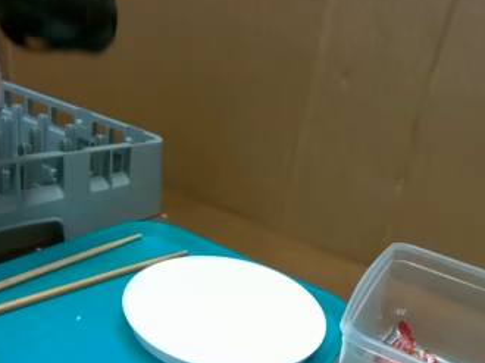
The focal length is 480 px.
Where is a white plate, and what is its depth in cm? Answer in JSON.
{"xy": [225, 318], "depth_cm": 45.0}
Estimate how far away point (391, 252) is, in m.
0.42
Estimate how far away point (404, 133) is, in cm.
58.0
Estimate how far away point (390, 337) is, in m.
0.43
